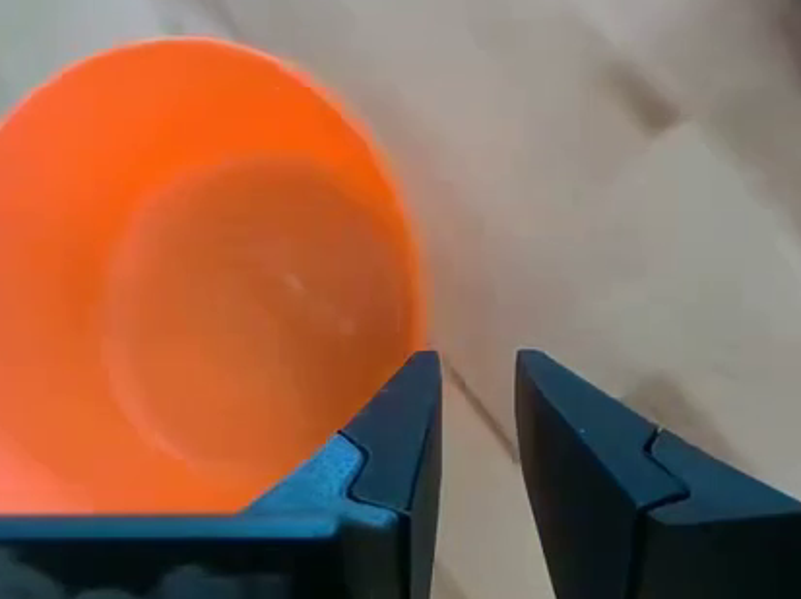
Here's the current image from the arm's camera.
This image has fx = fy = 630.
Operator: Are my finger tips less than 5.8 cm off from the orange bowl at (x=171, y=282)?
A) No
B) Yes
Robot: A) No
